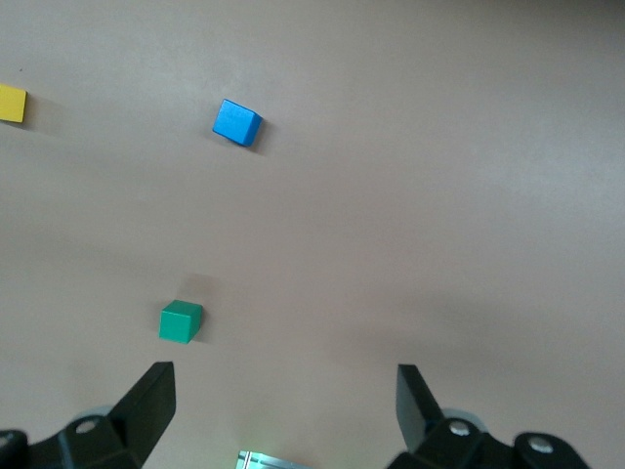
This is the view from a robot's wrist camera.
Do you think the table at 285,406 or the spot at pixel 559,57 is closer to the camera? The spot at pixel 559,57, it seems.
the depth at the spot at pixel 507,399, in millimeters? Roughly 635 millimeters.
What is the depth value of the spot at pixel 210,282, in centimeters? Its depth is about 62.8 centimeters.
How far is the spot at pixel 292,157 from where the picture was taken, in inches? Roughly 23.0 inches from the viewpoint.
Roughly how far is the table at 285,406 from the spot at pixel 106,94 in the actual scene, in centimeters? It comes to 59.2 centimeters.
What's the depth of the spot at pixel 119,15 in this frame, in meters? Its depth is about 0.562 meters.
